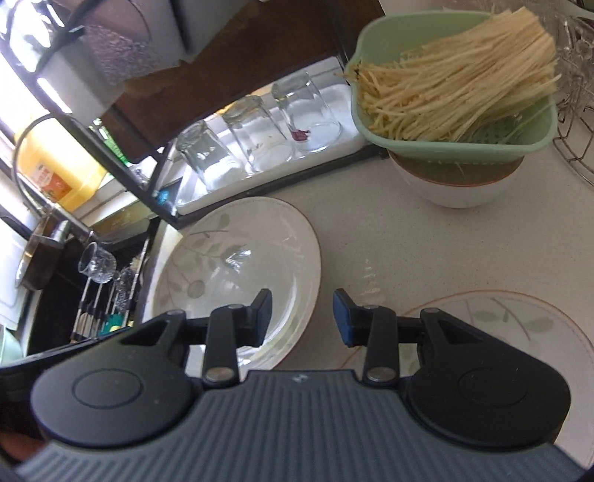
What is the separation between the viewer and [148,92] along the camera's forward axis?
0.904ft

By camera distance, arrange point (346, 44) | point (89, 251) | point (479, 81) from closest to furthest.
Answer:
point (479, 81)
point (346, 44)
point (89, 251)

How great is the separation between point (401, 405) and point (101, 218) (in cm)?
70.7

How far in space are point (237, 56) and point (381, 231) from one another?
0.240 m

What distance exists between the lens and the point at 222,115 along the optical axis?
306mm

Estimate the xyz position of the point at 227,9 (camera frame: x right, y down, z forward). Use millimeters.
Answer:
(-63, -187, 175)

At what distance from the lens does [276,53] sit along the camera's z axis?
25.7 centimetres

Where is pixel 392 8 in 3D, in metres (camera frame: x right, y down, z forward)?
(0.119, -0.284, 0.258)

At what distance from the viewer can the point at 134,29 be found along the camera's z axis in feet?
0.532

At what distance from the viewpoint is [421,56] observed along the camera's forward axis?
0.502 ft

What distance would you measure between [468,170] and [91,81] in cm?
33.6

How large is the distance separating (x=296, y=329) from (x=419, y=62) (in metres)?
0.203

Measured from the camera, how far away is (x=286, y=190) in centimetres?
31.1

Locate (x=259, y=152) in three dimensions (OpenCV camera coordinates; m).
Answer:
(-0.053, -0.097, 0.346)

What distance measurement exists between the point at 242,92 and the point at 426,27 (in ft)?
0.710

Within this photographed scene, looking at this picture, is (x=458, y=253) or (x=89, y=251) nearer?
(x=458, y=253)

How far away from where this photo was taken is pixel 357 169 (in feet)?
0.939

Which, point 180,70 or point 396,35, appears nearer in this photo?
point 396,35

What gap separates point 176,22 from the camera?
171mm

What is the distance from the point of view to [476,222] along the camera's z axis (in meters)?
0.198

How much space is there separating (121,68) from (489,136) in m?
0.316

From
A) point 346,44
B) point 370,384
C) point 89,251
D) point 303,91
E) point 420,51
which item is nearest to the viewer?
point 370,384

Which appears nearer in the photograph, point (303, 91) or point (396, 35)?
point (396, 35)
